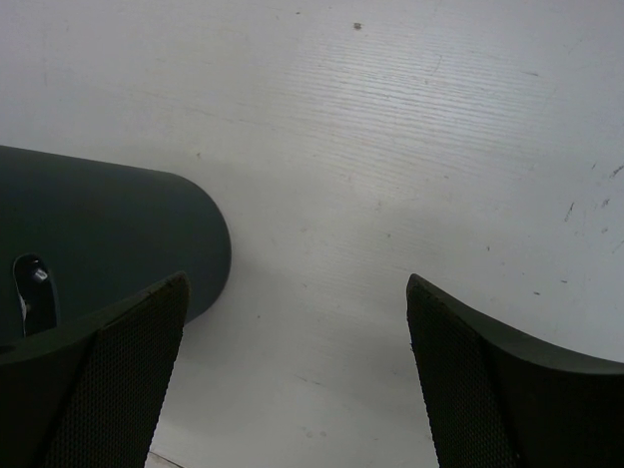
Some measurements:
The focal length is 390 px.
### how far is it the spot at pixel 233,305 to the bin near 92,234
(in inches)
Around 7.7 inches

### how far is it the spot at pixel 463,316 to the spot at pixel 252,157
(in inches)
Around 12.0 inches

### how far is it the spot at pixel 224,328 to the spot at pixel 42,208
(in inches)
Around 9.3 inches

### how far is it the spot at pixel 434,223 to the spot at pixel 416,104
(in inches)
Around 4.0 inches

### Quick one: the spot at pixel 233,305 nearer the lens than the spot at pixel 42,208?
No

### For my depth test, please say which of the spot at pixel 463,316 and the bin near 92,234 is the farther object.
The bin near 92,234

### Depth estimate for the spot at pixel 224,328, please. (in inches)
Around 15.7 inches

